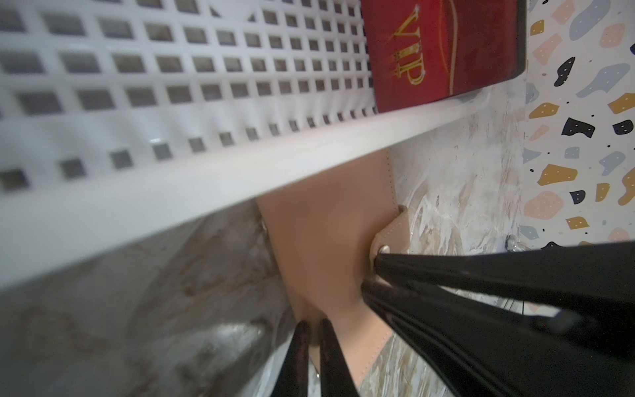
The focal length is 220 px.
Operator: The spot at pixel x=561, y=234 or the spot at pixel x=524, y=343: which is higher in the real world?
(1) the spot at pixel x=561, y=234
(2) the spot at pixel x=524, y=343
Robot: 2
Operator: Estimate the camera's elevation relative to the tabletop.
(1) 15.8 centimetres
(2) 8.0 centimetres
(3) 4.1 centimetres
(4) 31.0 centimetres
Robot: 2
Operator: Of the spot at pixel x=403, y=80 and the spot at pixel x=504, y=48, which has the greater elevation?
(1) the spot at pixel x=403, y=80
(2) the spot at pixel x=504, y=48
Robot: 2
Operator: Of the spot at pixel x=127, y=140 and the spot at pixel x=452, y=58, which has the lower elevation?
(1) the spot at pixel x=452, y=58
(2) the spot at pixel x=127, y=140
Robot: 2
